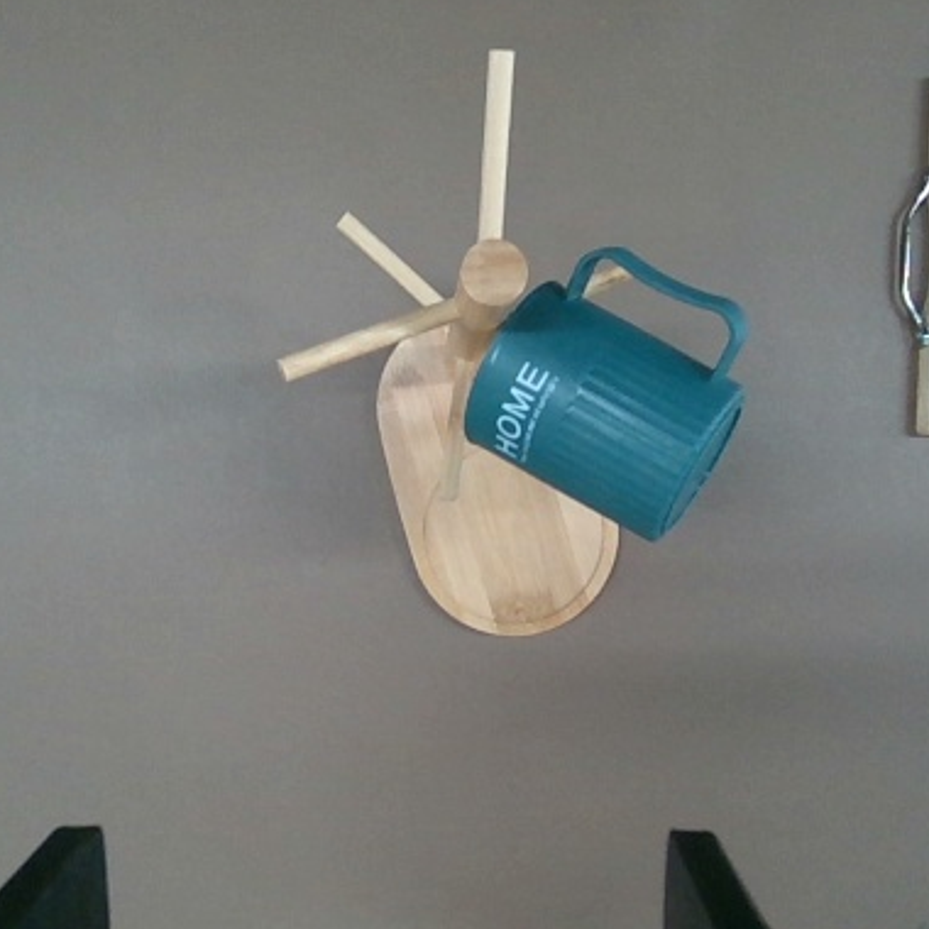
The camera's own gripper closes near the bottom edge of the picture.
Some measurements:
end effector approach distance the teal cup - 0.227 m
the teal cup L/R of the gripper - right
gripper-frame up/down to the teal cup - up 0.094 m
